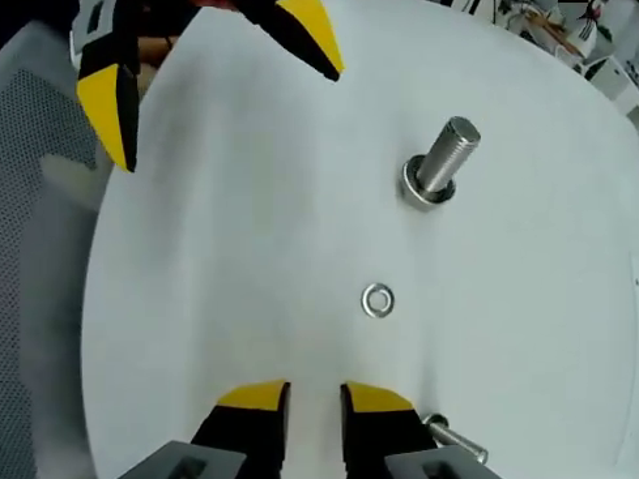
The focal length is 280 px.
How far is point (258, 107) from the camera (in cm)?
19.0
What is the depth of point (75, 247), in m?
0.191
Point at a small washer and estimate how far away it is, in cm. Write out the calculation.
Pixel: (376, 299)
Endpoints: (377, 283), (377, 317)
Span in the image = 317 - 283 = 34 px
Physical span ≈ 1.9 cm
Distance = focal length × physical span / span in the image = 280 × 1.9 / 34 = 15.6 cm
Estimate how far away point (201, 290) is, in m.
0.156
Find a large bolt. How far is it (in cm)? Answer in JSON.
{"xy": [426, 182], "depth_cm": 14.7}
